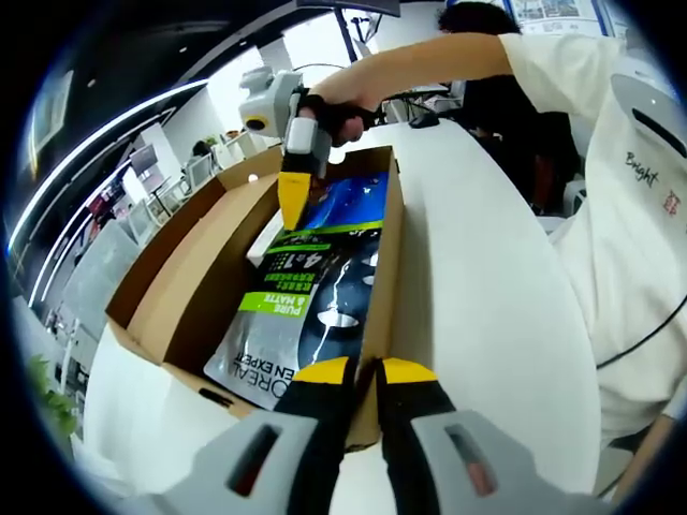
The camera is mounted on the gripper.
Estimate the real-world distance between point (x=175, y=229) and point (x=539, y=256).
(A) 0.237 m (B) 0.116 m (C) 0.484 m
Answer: C
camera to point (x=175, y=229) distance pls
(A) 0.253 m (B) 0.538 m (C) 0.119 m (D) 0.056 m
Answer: A
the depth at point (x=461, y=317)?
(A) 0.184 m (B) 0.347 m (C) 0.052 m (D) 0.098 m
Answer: A
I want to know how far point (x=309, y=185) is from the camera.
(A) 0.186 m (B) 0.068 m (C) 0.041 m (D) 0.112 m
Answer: A
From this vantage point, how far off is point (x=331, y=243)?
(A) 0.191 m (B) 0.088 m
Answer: A
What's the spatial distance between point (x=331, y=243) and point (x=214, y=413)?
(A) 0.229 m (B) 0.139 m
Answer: A
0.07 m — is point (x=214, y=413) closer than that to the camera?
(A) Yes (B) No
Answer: B
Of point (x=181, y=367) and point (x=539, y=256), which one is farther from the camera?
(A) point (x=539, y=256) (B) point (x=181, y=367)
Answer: A
